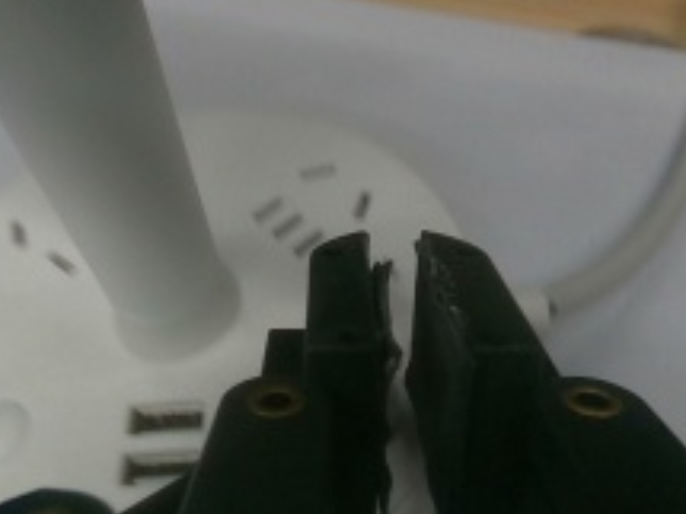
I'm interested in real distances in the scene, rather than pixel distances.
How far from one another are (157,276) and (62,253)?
0.041 metres

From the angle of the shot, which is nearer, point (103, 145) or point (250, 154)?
point (103, 145)

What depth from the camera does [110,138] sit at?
0.088m

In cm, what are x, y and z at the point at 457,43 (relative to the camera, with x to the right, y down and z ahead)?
(3.7, -6.9, 22.6)

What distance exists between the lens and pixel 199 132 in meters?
0.161

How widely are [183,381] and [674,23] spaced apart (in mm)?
234

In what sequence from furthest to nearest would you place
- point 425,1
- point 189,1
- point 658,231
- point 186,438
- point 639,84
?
point 425,1 → point 189,1 → point 639,84 → point 658,231 → point 186,438

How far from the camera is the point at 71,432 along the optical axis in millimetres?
118

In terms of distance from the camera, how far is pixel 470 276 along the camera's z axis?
9.1cm

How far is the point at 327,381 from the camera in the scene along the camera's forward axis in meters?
0.076

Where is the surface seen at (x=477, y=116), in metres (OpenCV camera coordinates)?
(0.039, -0.041, 0.205)

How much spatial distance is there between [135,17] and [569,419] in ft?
0.220

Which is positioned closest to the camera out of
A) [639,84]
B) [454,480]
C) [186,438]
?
[454,480]

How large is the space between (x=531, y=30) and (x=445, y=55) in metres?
0.031

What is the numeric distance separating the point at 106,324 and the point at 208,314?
2.2 cm

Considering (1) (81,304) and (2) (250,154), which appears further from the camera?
(2) (250,154)

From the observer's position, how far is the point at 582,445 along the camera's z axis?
6.6 centimetres

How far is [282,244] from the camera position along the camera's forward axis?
0.139 m

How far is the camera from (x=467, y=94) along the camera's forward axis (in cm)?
21.1

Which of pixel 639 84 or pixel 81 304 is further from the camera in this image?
pixel 639 84

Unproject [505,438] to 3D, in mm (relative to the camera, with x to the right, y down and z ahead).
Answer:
(18, 20, 75)

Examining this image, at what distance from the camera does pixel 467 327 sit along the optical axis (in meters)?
0.079

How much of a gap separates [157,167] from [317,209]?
0.053 meters
